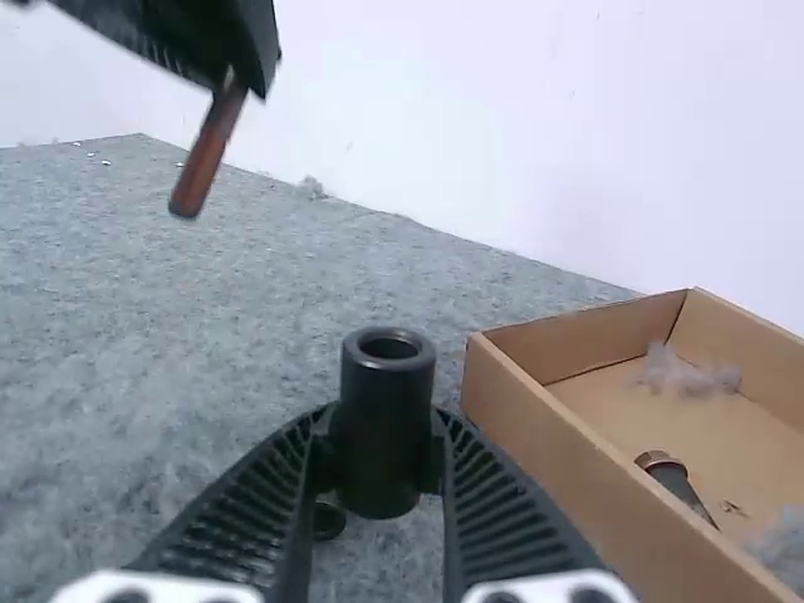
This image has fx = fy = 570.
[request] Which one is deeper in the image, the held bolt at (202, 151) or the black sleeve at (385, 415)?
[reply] held bolt
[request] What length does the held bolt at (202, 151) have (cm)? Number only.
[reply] 4.4
